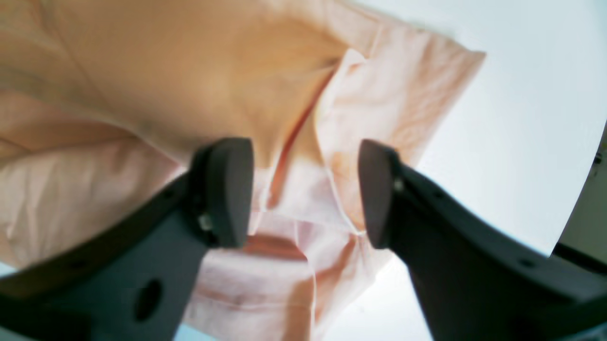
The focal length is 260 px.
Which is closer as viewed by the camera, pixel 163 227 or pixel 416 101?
pixel 163 227

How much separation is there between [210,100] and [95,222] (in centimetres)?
8.5

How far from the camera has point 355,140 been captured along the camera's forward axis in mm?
188

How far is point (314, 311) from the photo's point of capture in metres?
0.20

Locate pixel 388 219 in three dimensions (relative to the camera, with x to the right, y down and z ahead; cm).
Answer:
(2.8, 1.6, 8.5)

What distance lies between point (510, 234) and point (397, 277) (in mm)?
124

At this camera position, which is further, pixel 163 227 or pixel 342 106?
pixel 342 106

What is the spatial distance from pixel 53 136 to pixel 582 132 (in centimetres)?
41.5

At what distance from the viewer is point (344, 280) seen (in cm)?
20.7

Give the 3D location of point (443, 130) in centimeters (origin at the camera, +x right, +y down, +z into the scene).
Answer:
(11.1, -3.2, 20.7)

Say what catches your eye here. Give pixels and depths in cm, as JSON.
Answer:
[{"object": "T-shirt", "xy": [143, 95], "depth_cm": 13.8}]

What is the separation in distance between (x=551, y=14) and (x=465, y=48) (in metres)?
0.09

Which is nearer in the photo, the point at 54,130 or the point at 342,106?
the point at 54,130

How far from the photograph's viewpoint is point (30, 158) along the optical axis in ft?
0.41

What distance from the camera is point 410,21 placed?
183 mm

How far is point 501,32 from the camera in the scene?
8.04 inches

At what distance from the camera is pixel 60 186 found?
0.416 feet

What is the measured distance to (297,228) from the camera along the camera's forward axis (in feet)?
0.61
